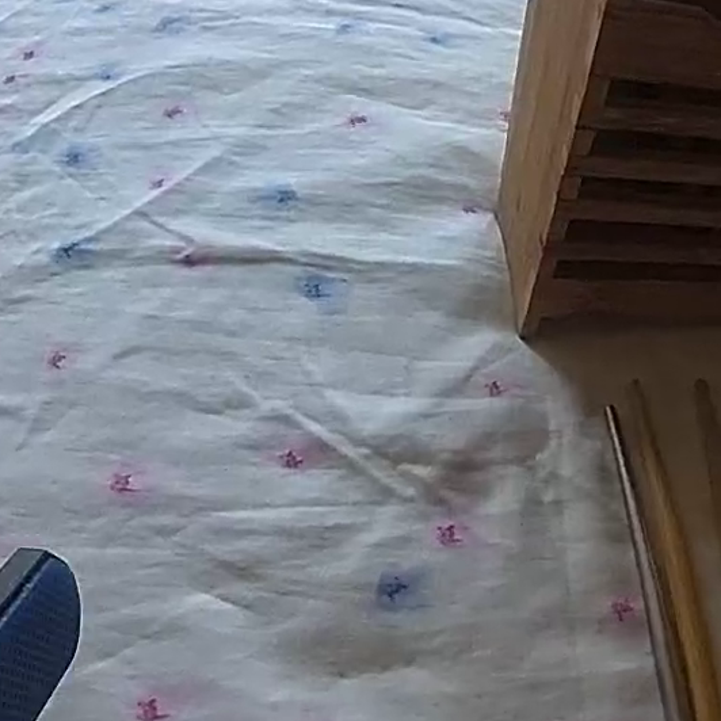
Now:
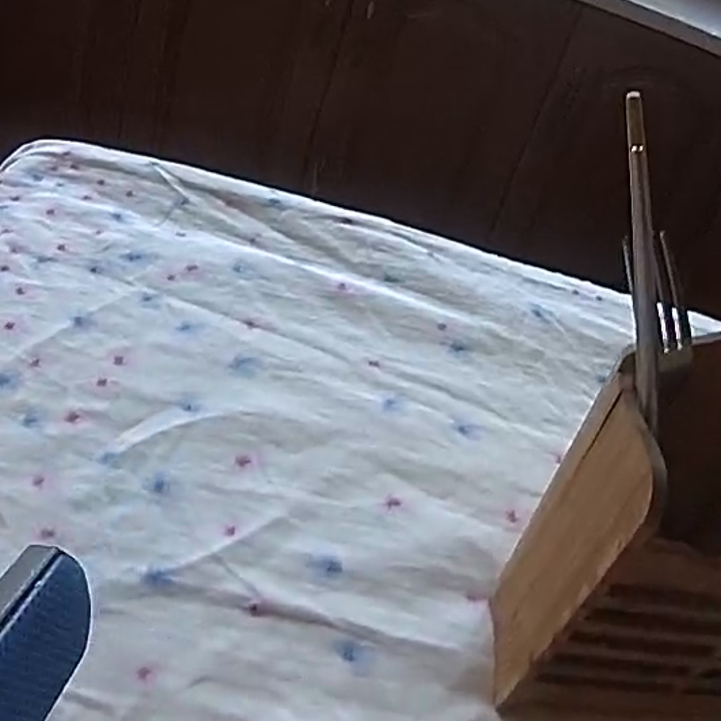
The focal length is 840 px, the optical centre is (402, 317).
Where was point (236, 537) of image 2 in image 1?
[165, 187]
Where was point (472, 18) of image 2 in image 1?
out of view
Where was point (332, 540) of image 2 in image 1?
[284, 169]
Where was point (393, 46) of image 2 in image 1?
out of view
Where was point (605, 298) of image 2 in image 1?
out of view
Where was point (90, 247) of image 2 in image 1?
out of view
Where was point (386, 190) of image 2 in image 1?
out of view
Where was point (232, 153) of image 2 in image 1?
out of view
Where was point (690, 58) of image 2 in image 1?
out of view
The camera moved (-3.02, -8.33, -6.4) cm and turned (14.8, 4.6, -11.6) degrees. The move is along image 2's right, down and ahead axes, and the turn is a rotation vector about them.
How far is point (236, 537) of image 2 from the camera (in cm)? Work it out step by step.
Match in image 1: (165, 187)
Lens distortion: too large to triangulate
Estimated depth ≈ 34.1 cm
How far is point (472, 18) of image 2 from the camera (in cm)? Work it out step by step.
Match in image 1: out of view, so can't triangulate
Estimated depth ≈ 128.9 cm
